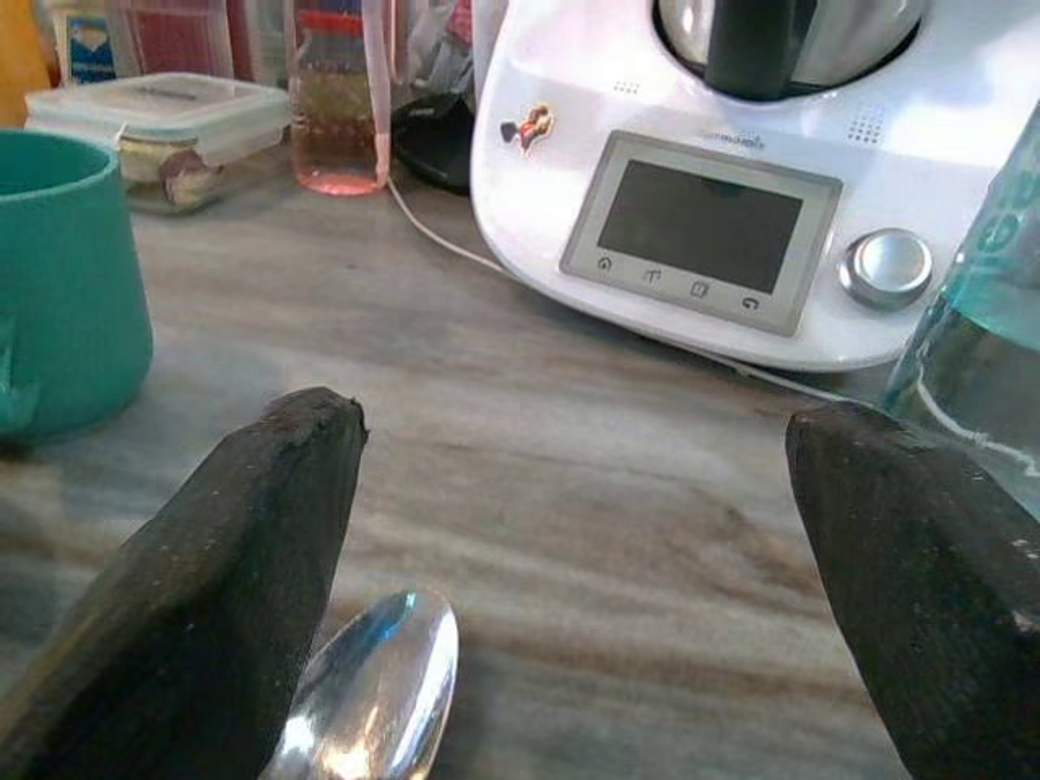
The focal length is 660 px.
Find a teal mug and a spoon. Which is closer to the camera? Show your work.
Teal mug: pixel (73, 309), depth ≈ 20.5 cm
Spoon: pixel (374, 694), depth ≈ 15.0 cm
Comparison: 15.0 < 20.5
Closer: spoon
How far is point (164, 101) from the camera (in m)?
0.424
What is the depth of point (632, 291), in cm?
32.6
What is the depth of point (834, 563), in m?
0.087
